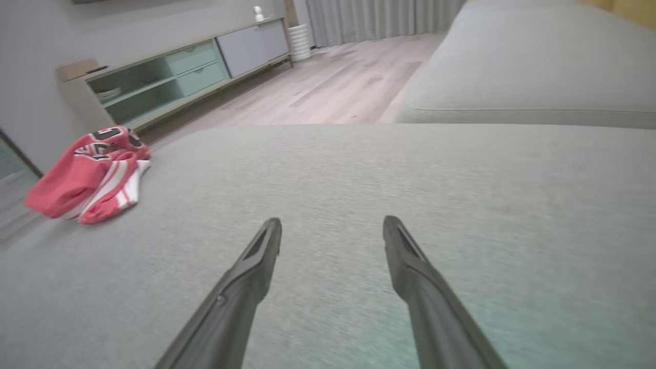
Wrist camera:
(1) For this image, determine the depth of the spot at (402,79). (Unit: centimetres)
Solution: 170.2
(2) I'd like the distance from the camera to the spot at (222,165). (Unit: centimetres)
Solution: 33.9
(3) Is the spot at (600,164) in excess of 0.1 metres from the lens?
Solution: yep
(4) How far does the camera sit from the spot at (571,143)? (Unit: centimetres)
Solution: 22.5
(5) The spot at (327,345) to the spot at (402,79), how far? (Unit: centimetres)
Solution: 188.9
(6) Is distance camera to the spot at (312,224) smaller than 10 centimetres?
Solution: nope
